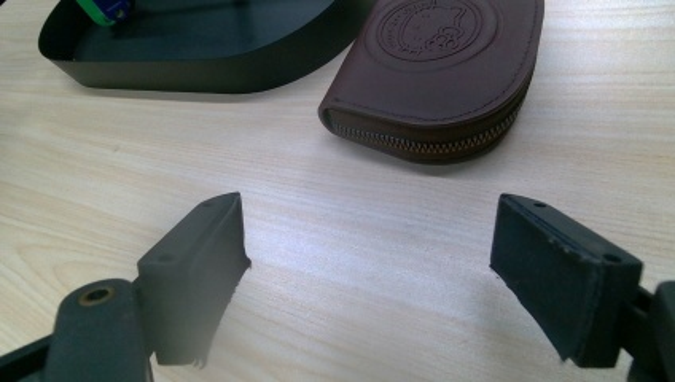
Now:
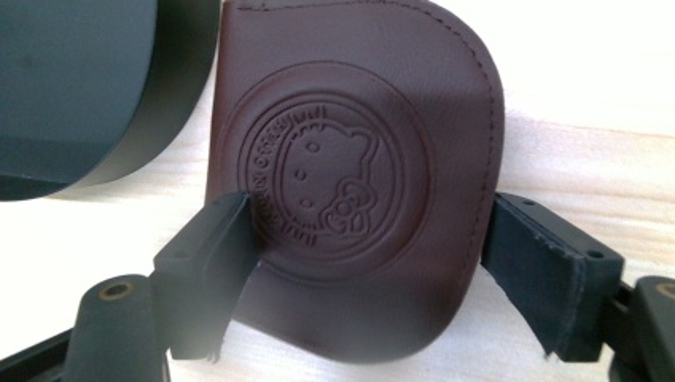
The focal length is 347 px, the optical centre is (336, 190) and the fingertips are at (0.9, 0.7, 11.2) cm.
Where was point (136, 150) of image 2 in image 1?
[303, 55]
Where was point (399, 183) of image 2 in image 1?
[479, 24]
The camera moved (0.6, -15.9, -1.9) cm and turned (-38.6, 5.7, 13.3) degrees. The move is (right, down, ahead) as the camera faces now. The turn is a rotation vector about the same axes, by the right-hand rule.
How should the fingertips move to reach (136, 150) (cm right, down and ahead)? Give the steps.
In image 1: (303, 55)
Lens distortion: small
Without the rotation = (303, 55) rotated by (38.6, -5.7, -13.3) degrees = (122, -382)
Parallax in y = -382 - 150 = -532 px
Pixels from centre = -382 - 190 = -572 px
Depth = (focal length · move down - pixels from centre · move ahead) / parallax = (347 · (-15.9) - (-572) · (-1.9)) / (-532) = (-5517.3 - 1086.8) / (-532) = -6604.1 / (-532) = 12.4 cm
Right of the camera = (x - centre x) · depth / focal length = (136 - 336) · 12.4 / 347 = -7.1 cm
Down from the camera = (y - centre y) · depth / focal length = (150 - 190) · 12.4 / 347 = -1.4 cm
Offset = (right, down, depth) - fingertips = (-7.1, -1.4, 12.4) - (0.9, 0.7, 11.2) = (-8.0, -2.1, 1.2) cm
If I closed now, would that point be between the fingertips? no
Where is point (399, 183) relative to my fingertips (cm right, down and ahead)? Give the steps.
In image 1: (479, 24)
Lens distortion: small
Without the rotation = (479, 24) rotated by (38.6, -5.7, -13.3) degrees = (441, -576)
Parallax in y = -576 - 183 = -759 px
Pixels from centre = -576 - 190 = -766 px
Depth = (focal length · move down - pixels from centre · move ahead) / parallax = (347 · (-15.9) - (-766) · (-1.9)) / (-759) = (-5517.3 - 1455.4) / (-759) = -6972.7 / (-759) = 9.2 cm
Right of the camera = (x - centre x) · depth / focal length = (399 - 336) · 9.2 / 347 = 1.7 cm
Down from the camera = (y - centre y) · depth / focal length = (183 - 190) · 9.2 / 347 = -0.2 cm
Offset = (right, down, depth) - fingertips = (1.7, -0.2, 9.2) - (0.9, 0.7, 11.2) = (0.8, -0.9, -2.0) cm
If I closed now, would that point be between the fingertips? maybe
